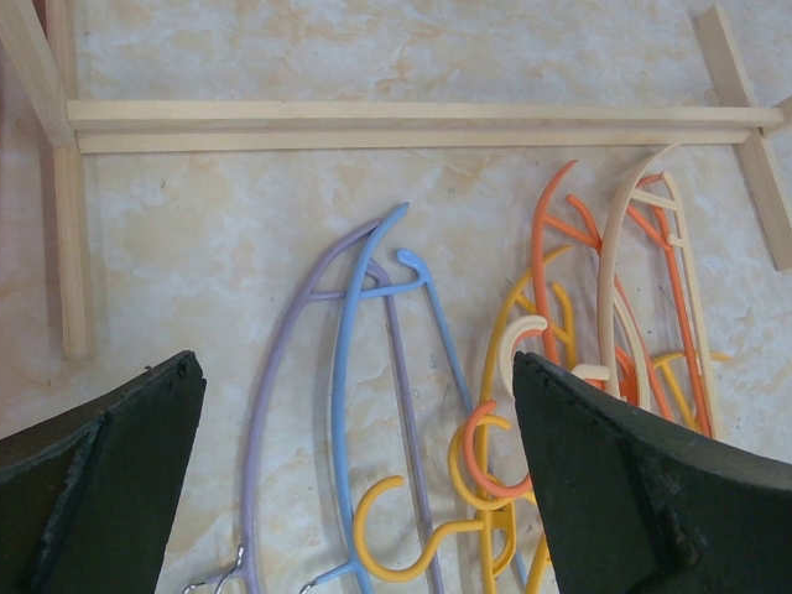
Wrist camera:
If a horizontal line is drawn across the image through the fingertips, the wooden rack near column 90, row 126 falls above it.
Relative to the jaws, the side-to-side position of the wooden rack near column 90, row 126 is 15.5 centimetres left.
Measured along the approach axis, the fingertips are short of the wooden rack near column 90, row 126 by 19.3 centimetres.
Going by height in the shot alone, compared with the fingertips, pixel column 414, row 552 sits lower.
